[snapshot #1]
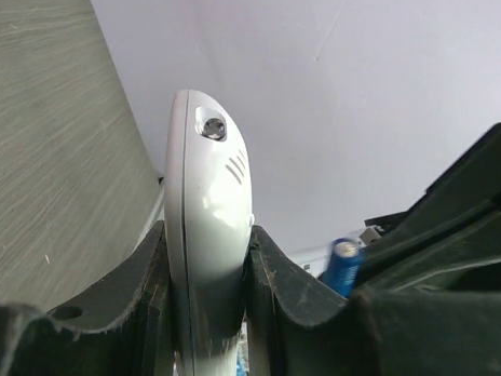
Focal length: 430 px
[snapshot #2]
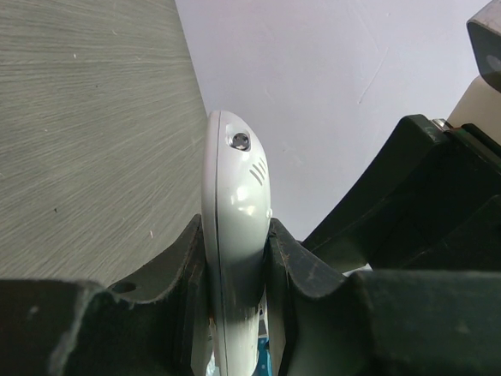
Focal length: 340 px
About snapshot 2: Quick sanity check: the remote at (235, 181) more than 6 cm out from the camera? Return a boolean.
True
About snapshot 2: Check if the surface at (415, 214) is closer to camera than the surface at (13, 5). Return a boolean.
True
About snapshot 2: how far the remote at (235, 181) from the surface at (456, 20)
Roughly 69.9 cm.
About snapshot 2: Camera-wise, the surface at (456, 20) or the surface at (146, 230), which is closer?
The surface at (146, 230).
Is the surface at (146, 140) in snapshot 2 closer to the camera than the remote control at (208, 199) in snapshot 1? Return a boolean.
False
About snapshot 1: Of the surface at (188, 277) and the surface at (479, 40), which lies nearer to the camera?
The surface at (188, 277).
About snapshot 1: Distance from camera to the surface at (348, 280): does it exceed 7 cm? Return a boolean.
True
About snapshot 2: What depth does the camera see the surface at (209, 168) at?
Roughly 9.5 cm.
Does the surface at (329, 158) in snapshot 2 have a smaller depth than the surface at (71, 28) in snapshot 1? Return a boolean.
False
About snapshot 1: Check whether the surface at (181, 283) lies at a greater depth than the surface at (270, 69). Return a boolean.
False
